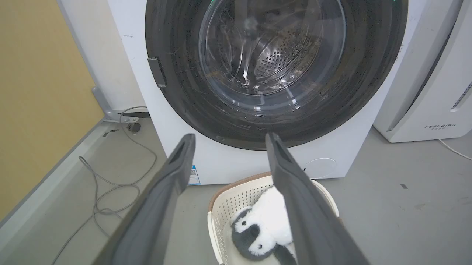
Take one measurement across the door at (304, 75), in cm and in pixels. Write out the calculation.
True size ≈ 48.7 cm
Edge pixels: (153, 75), (387, 75)
Size in pixels = 387 − 153 = 234 px
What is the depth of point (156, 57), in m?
0.352
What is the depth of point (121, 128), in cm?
107.1
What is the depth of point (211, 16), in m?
0.356
